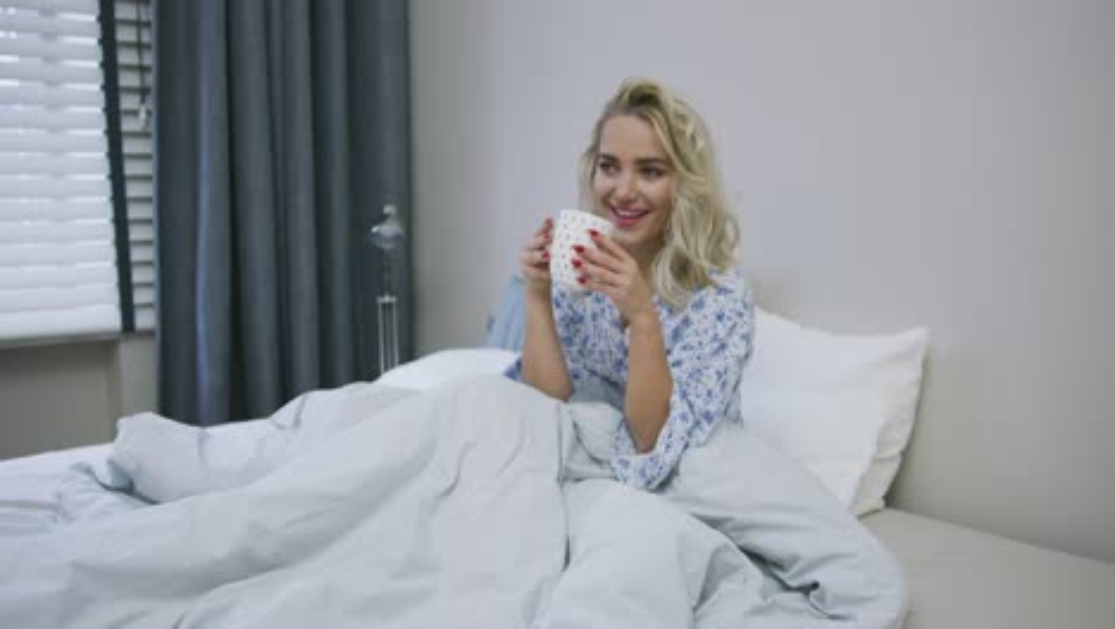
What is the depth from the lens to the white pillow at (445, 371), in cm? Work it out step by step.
Edge pixels: (374, 382), (517, 355)
Real size across the view: about 32.6 cm
Size in the image = sqrt((517 - 374)^2 + (382 - 355)^2) = 146 px
Focal length: about 860 px
Depth = focal length * real size / size in the image = 860 * 32.6 / 146 = 192.0 cm
